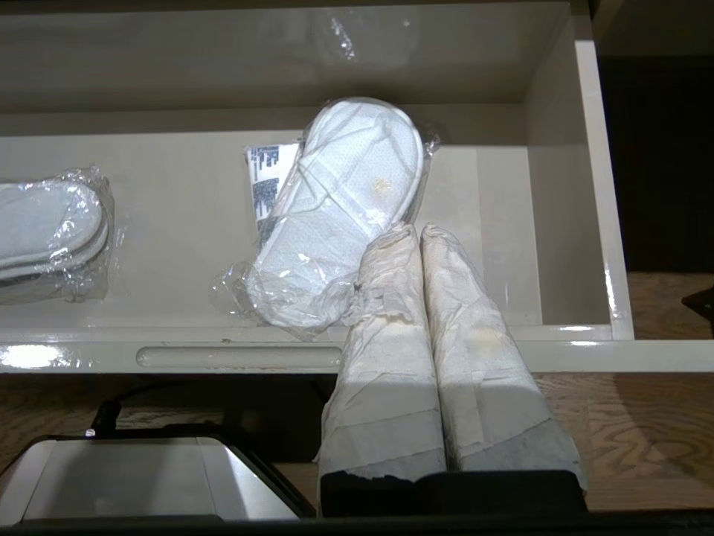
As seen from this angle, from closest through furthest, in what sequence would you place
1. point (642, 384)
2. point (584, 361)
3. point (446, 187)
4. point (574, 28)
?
point (584, 361) < point (574, 28) < point (446, 187) < point (642, 384)

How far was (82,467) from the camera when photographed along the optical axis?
60.0cm

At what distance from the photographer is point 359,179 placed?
45.3 centimetres

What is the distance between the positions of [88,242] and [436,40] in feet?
1.344

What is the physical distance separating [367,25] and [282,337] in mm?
286

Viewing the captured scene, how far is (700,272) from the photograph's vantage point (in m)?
0.853

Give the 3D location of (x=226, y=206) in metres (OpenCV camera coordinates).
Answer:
(-0.143, -0.068, 0.535)

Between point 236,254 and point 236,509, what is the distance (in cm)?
30.9

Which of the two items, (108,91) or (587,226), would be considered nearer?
(587,226)

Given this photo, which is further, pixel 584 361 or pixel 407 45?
pixel 407 45

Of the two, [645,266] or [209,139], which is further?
[645,266]

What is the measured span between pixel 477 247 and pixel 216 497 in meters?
0.427

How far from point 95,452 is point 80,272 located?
24.1 centimetres

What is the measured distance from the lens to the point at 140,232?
0.534 meters

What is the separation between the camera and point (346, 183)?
1.475 ft

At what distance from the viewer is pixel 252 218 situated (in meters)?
0.530

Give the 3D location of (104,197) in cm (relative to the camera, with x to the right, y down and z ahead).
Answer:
(-28.0, -7.8, 54.3)

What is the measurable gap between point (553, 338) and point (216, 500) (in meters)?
0.458

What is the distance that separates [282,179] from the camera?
19.53 inches

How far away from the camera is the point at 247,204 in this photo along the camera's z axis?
21.05 inches

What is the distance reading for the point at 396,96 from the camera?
1.745ft

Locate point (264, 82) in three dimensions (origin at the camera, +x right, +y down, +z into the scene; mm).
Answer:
(-97, -197, 513)

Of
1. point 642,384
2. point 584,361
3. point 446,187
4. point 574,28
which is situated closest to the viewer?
point 584,361
